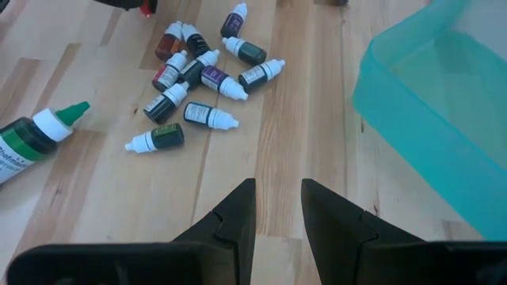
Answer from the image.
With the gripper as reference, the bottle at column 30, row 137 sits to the left.
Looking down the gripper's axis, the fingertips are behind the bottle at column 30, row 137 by 10cm.
